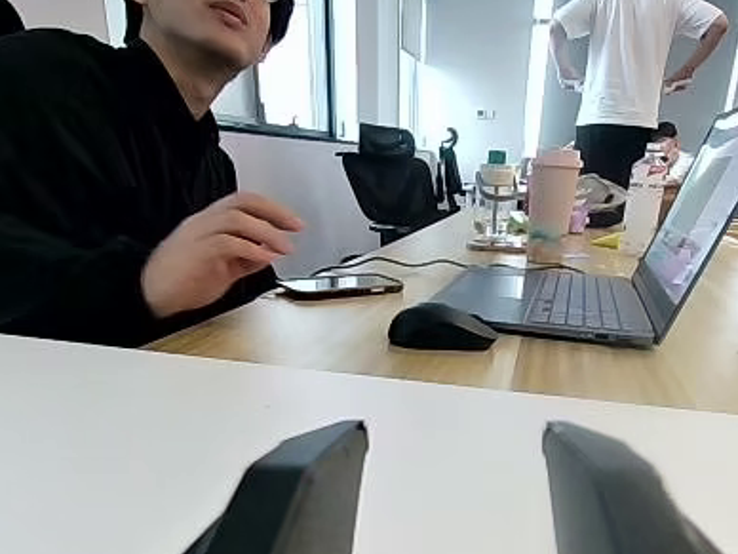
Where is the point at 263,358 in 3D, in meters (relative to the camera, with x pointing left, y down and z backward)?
(0.081, 0.064, -0.452)

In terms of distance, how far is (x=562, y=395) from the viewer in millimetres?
381

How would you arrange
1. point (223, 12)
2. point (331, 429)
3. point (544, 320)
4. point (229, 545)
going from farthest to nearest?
1. point (223, 12)
2. point (544, 320)
3. point (331, 429)
4. point (229, 545)

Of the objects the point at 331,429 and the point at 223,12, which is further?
the point at 223,12

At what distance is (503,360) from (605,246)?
58.0 cm

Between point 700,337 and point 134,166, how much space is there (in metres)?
0.674

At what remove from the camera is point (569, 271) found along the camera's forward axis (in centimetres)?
74.5

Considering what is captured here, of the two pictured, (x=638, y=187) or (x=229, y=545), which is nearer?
(x=229, y=545)

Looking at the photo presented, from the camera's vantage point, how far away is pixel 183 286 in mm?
489

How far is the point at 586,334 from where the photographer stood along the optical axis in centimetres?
49.4

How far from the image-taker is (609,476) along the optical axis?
0.067m

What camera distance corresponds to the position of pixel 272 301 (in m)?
0.652

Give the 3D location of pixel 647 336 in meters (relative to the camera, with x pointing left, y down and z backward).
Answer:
(-0.243, 0.050, -0.480)

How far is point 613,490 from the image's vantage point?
0.212 feet

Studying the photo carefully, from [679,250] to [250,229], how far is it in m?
0.394

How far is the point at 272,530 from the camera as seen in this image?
0.206 feet

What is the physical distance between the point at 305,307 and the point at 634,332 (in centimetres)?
32.5

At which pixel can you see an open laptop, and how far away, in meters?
(590, 305), 0.574 meters
